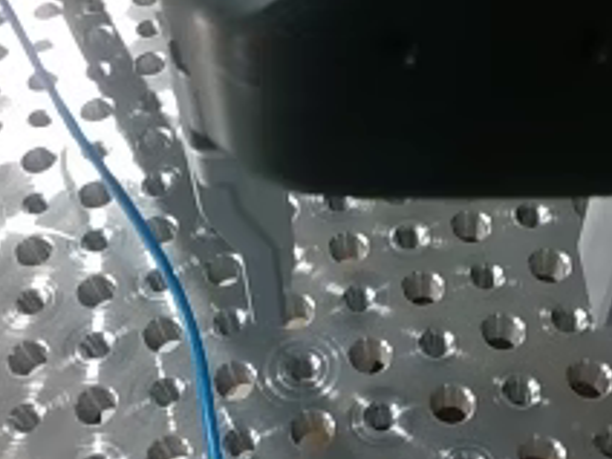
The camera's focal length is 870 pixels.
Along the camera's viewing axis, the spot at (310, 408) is 0.18 meters out.
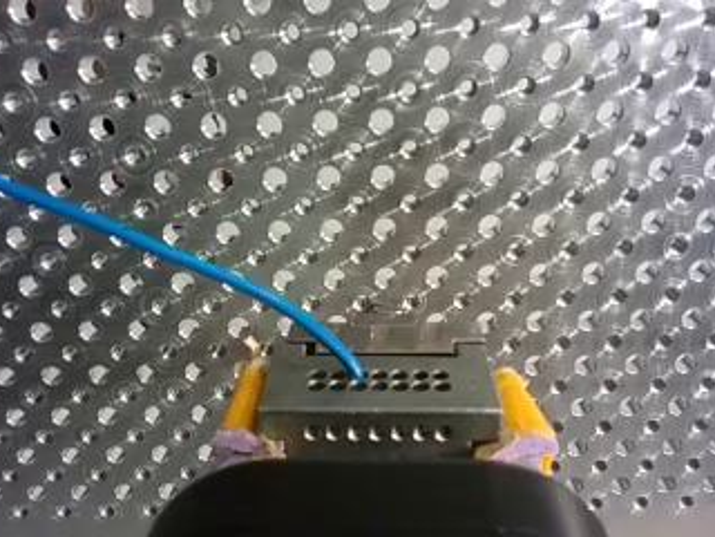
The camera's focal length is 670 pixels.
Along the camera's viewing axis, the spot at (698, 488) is 0.29 meters out.
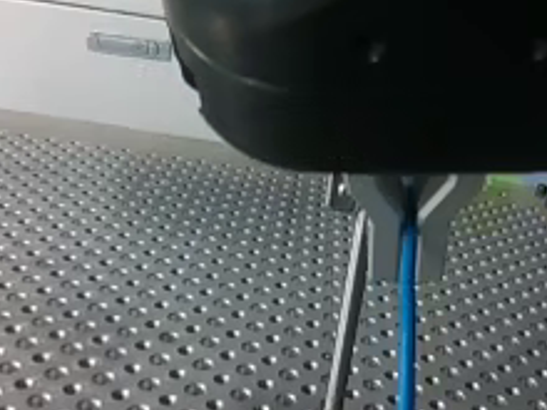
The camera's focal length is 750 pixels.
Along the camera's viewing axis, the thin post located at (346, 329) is 0.29 meters out.
